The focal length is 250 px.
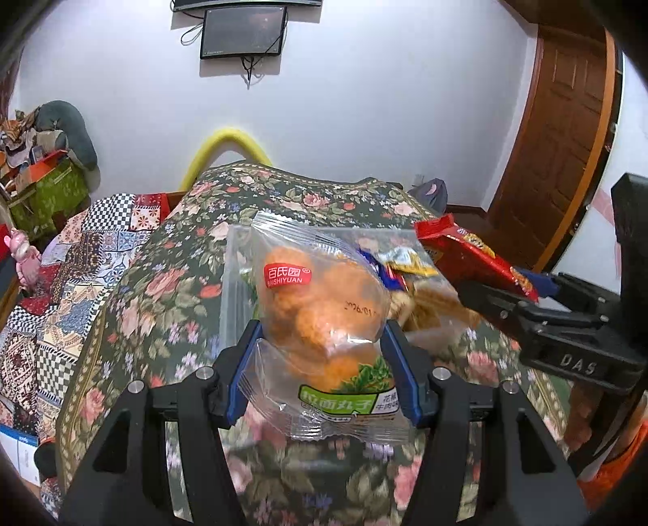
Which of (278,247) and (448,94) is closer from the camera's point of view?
(278,247)

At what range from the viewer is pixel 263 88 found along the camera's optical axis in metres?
1.029

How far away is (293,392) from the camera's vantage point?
87 mm

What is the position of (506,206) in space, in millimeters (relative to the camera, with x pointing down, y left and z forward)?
(-472, -1561, 1686)

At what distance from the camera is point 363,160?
1462 mm

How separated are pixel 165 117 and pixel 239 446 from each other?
1.434 m

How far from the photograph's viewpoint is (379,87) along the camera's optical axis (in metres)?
1.147

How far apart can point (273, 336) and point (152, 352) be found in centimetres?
20.6

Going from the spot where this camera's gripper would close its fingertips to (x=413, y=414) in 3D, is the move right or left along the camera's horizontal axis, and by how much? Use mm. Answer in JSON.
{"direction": "right", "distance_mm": 27}

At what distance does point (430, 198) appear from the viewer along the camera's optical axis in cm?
139.8

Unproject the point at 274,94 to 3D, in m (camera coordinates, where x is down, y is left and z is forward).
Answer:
(-0.870, 0.262, 1.063)

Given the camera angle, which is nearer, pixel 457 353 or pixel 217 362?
pixel 217 362

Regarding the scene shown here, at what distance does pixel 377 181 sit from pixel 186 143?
3.526 ft

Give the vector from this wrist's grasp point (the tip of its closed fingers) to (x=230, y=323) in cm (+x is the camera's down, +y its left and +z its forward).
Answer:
(1.4, 7.4, 5.0)

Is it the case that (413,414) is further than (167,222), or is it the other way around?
(167,222)

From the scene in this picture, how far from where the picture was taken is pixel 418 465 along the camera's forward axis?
0.531 feet

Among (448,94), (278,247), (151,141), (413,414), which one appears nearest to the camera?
(413,414)

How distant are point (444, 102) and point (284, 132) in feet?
3.508

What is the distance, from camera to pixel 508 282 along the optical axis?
0.408ft

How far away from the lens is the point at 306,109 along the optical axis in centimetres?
116.3

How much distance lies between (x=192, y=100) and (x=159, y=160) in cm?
38.8

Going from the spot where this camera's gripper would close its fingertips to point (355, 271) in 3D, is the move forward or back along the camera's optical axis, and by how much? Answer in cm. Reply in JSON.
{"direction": "back", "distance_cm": 2.2}

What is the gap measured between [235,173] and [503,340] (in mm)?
635

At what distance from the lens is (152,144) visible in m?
1.015

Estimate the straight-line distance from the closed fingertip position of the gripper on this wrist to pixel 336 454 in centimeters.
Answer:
14.1

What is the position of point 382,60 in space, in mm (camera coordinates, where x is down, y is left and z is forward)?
(-1123, -320, 1026)

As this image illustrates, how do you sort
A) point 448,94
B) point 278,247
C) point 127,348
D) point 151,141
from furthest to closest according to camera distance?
point 448,94 > point 151,141 > point 127,348 > point 278,247
